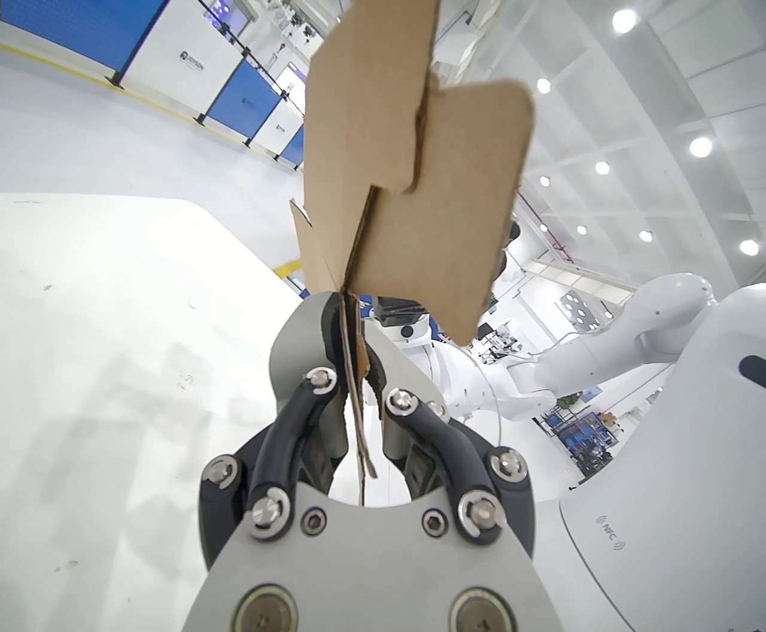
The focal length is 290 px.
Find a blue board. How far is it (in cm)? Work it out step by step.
Location: (246, 102)
Endpoints: (230, 127), (262, 77)
Span in the image = sqrt((262 - 230)^2 + (127 - 77)^2) = 59 px
Physical span: about 77.5 cm
Distance from the camera = focal length * physical span / span in the image = 290 * 77.5 / 59 = 380.9 cm
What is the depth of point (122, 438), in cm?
23.9
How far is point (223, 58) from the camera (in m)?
2.965
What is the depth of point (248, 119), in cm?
393.6
